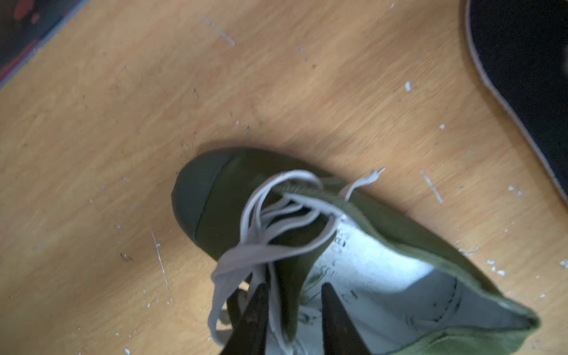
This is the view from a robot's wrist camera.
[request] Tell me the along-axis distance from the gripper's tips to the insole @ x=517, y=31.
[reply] Roughly 5.2 in
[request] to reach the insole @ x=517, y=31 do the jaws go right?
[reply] Yes
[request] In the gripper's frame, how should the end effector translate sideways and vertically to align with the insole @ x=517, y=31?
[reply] Right: 7.3 in, up: 4.6 in
